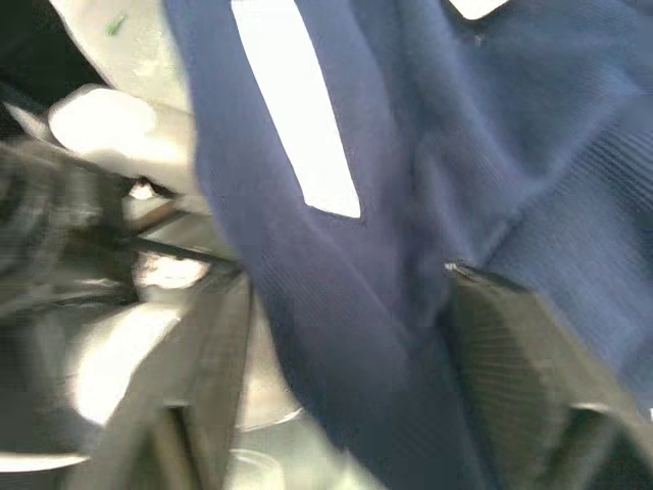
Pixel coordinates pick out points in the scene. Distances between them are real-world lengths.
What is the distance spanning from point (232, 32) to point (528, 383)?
0.364 feet

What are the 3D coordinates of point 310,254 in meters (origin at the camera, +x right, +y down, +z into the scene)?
(-0.002, 0.002, 0.096)

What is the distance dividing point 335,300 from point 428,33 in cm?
8.1

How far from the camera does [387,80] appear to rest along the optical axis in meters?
0.116

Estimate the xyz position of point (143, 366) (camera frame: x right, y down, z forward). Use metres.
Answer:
(-0.029, 0.020, 0.064)

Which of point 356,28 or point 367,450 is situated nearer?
point 367,450

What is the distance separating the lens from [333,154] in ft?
0.354

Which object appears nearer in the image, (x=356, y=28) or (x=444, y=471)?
(x=444, y=471)

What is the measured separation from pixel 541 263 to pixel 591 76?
0.047m

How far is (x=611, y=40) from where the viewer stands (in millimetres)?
98

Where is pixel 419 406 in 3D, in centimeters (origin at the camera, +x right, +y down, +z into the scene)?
(2.1, 3.5, 8.6)

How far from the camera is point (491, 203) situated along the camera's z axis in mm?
98

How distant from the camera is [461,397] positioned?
0.281 ft

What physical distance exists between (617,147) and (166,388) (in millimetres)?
106

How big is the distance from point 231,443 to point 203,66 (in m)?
0.092

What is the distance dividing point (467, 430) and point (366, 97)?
8.8 centimetres

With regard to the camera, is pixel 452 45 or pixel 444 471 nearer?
pixel 444 471

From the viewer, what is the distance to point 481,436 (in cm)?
7.9

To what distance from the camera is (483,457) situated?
0.079 meters

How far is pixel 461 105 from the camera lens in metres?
0.104

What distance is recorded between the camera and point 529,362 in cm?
6.4
